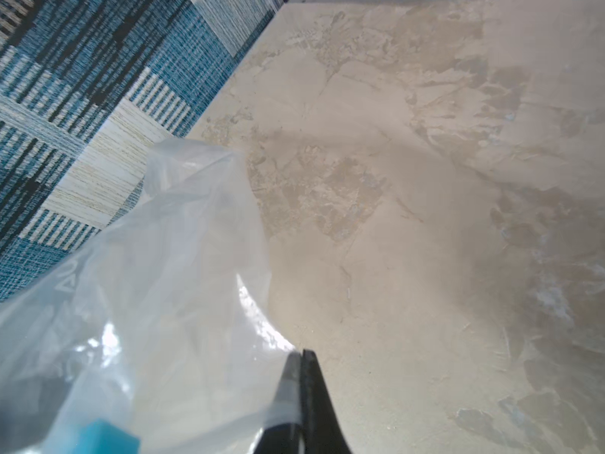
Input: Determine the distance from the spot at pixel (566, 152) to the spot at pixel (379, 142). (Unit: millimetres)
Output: 148 millimetres
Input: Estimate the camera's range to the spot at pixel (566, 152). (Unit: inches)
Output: 8 inches
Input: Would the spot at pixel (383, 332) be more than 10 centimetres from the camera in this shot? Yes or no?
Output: Yes
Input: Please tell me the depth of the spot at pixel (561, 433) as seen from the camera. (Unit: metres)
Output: 0.15 metres
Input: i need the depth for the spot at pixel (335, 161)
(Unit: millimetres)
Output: 300 millimetres
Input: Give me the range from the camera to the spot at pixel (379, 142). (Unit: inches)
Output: 11 inches
